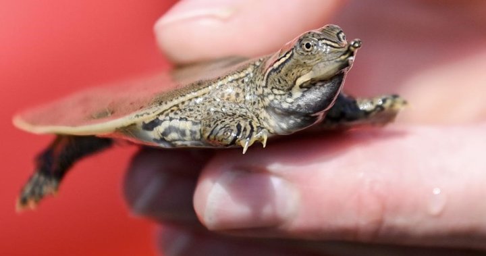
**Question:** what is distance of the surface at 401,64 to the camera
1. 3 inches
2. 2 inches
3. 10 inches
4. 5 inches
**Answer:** 4

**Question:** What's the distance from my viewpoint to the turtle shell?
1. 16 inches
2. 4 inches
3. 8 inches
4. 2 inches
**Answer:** 2

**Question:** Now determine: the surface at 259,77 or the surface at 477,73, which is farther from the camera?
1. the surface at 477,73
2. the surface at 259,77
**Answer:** 1

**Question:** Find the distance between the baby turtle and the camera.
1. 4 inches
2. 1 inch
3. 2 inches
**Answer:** 1

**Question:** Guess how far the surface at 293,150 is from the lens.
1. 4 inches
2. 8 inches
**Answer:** 1

